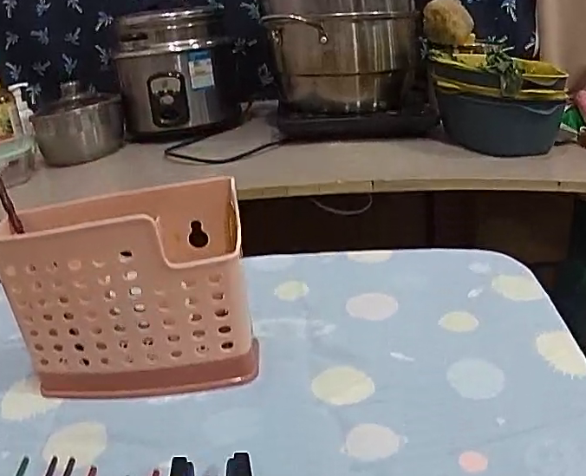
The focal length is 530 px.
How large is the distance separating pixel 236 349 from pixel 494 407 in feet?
0.65

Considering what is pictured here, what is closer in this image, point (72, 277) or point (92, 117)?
point (72, 277)

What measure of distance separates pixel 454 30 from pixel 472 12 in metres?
0.20

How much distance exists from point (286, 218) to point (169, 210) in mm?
438

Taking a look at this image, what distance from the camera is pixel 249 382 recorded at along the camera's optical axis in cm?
40.2

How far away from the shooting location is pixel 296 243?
86.1 centimetres

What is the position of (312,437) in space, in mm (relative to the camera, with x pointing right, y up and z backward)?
(15, -132, -342)

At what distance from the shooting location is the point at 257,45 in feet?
4.03

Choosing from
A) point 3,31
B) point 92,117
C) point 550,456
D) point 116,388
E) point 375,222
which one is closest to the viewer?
point 550,456

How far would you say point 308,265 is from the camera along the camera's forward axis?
57.5cm

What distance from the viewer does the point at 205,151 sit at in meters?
0.94

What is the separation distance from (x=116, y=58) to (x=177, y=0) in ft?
0.94

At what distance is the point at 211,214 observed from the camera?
41.1 cm

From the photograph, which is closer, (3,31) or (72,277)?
(72,277)

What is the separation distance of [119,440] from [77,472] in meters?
0.04

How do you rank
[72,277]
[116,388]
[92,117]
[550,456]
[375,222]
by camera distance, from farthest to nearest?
[92,117] → [375,222] → [116,388] → [72,277] → [550,456]

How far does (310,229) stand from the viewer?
2.795 ft

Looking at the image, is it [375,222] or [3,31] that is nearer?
[375,222]

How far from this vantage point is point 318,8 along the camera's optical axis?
844 mm

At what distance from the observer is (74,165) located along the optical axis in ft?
3.21

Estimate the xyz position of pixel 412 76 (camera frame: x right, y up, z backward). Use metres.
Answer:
(0.223, 0.301, -0.948)

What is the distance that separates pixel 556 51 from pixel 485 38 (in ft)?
0.54

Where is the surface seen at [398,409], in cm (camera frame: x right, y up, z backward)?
(7.7, -11.7, -36.0)
